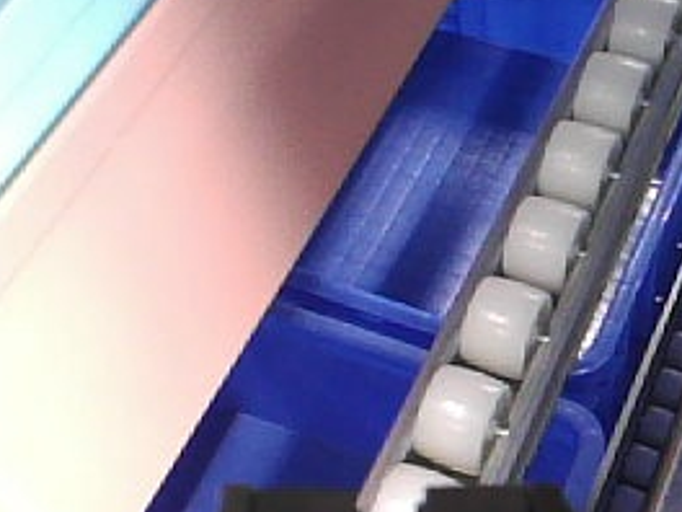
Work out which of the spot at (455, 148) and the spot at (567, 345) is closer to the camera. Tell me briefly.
Pretty sure it's the spot at (567, 345).
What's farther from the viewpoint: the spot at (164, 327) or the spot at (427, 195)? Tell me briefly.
The spot at (427, 195).
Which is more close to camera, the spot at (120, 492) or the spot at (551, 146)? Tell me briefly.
the spot at (120, 492)
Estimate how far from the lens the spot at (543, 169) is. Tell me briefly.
I'd estimate 44.3 cm.
